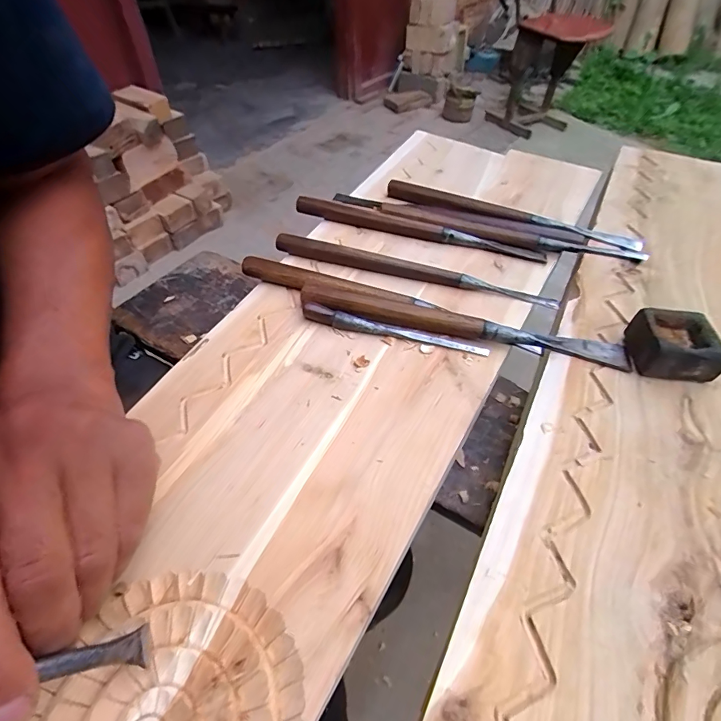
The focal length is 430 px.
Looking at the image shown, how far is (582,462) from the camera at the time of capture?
0.257m

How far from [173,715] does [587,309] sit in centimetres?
37.3

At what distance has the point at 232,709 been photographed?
18.4cm

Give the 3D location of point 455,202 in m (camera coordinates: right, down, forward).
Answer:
(0.102, -0.168, 0.453)

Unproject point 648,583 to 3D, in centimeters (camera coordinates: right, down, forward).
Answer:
(14.5, 11.2, 21.3)

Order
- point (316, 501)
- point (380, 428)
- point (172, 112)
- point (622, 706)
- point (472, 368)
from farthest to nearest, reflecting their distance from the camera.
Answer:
point (172, 112) > point (472, 368) > point (380, 428) > point (316, 501) > point (622, 706)

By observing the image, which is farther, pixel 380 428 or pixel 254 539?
pixel 380 428

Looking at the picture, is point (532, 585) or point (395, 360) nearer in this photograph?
point (532, 585)

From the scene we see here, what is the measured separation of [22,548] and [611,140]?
255.5 cm

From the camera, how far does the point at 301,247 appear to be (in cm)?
39.3

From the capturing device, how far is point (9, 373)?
0.243 meters

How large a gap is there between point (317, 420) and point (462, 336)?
0.132 metres

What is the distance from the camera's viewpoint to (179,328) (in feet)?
1.416

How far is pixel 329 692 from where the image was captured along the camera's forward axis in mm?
188

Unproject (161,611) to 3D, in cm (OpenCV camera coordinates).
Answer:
(-9.6, 12.1, 20.7)

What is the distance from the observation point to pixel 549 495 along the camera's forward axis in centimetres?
24.5

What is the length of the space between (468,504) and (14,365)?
0.300m

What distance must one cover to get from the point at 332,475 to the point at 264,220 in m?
1.479

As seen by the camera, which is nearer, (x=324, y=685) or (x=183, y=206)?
(x=324, y=685)

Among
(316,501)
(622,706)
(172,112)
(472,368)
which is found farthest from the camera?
(172,112)

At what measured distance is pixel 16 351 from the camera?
249 millimetres

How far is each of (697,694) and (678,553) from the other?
62 millimetres

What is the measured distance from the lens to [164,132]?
1.368 metres
